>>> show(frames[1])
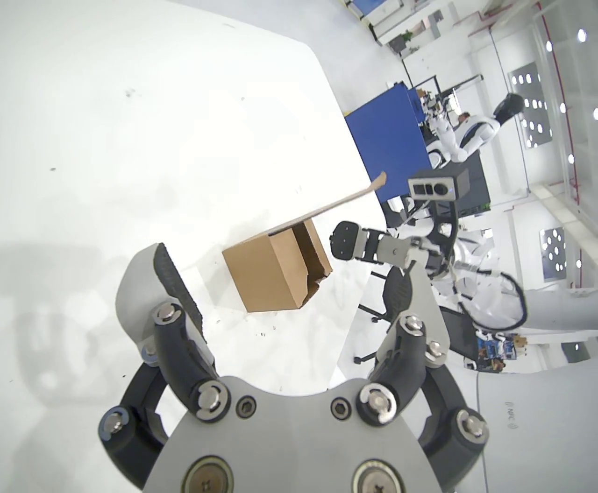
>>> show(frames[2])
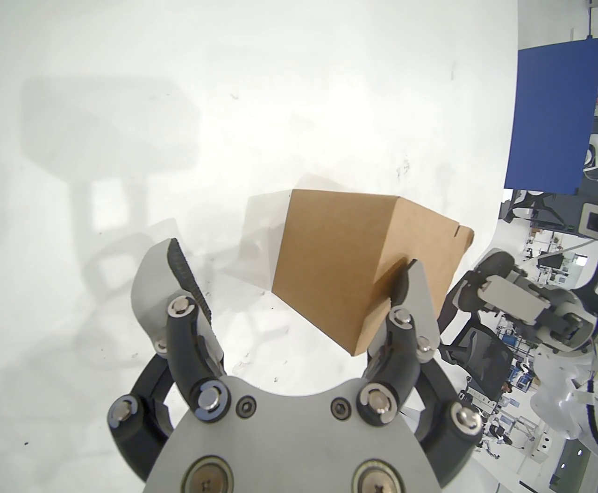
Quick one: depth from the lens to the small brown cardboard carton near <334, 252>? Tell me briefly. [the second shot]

Looks like 12.3cm.

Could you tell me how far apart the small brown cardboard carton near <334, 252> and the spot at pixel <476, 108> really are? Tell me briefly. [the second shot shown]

~36.2cm

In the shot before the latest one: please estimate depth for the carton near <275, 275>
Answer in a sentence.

The depth is 22.8cm.

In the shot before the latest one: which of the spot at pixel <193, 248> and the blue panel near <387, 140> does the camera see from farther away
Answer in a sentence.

The blue panel near <387, 140>, it's more distant.

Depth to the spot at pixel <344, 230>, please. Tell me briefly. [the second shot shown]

Close to 11.8cm.

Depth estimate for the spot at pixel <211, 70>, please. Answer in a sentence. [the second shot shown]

It's roughly 11.0cm from the lens.

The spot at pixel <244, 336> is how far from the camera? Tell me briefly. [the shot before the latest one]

Looks like 25.9cm.

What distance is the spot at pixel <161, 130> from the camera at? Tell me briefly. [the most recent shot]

10.5cm.

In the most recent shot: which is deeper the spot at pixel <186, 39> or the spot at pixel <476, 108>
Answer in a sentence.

The spot at pixel <476, 108> is the farther one.

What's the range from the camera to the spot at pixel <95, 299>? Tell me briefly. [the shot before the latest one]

Somewhere near 16.4cm.

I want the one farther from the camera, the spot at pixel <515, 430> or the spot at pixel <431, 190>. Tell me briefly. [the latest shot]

The spot at pixel <515, 430>, by depth.

